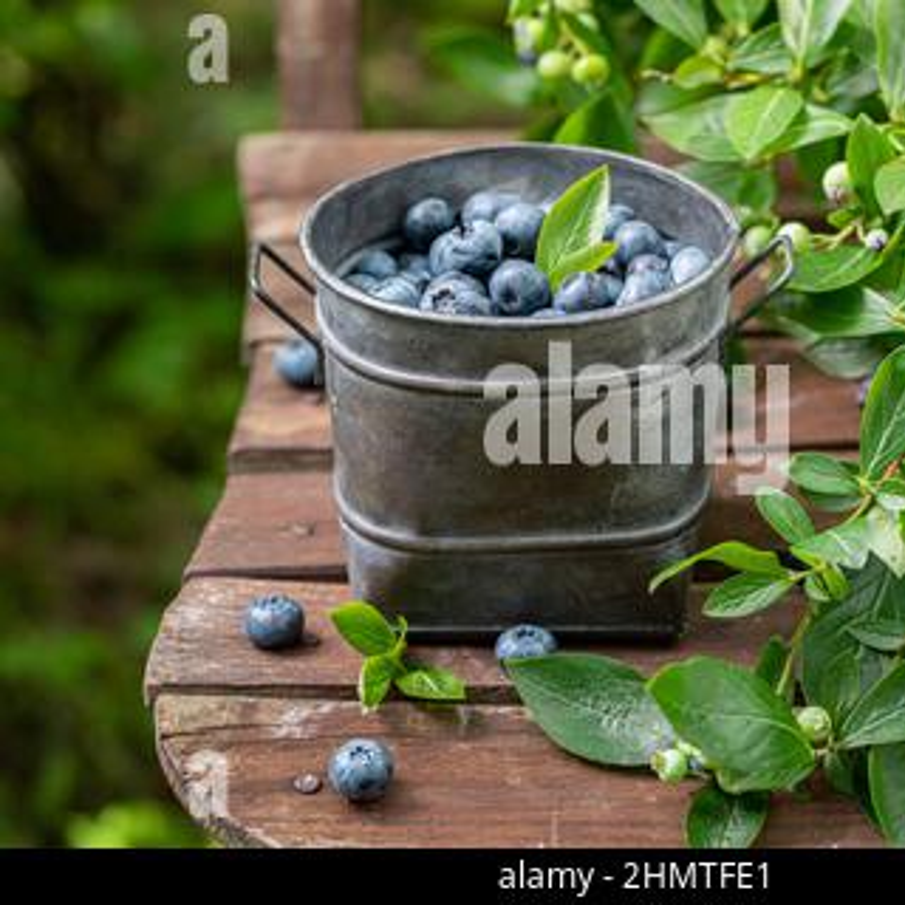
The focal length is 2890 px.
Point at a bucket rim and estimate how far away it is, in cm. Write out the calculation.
Pixel: (527, 323)
Edges: (301, 250), (736, 238)
Span in the image = sqrt((736 - 301)**2 + (250 - 238)**2) = 435 px
Physical span ~ 11.9 cm
Distance = focal length * physical span / span in the image = 2890 * 11.9 / 435 = 79.1 cm
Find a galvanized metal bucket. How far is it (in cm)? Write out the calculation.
Pixel: (445, 411)
Edges: (479, 151), (530, 620)
Span in the image = sqrt((530 - 479)**2 + (620 - 151)**2) = 472 px
Physical span ~ 13.1 cm
Distance = focal length * physical span / span in the image = 2890 * 13.1 / 472 = 80.2 cm
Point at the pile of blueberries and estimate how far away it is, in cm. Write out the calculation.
Pixel: (507, 267)
Edges: (354, 261), (708, 264)
Span in the image = sqrt((708 - 354)**2 + (264 - 261)**2) = 354 px
Physical span ~ 10.0 cm
Distance = focal length * physical span / span in the image = 2890 * 10.0 / 354 = 81.6 cm
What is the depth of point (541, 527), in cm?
80.3
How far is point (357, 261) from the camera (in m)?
0.844
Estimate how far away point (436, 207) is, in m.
0.851
